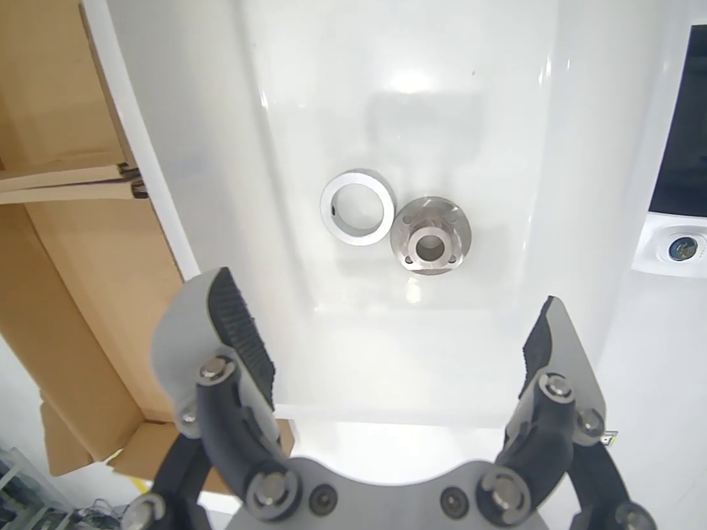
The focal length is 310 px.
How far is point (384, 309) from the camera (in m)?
0.258
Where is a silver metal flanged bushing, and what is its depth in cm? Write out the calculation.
Location: (431, 230)
Edge pixels: (390, 235), (471, 235)
Size in pixels = 471 - 390 = 81 px
True size ≈ 5.5 cm
Distance from the camera = focal length * true size / size in pixels = 310 * 5.5 / 81 = 21.0 cm
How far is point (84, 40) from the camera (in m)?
0.178
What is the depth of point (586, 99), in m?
0.168
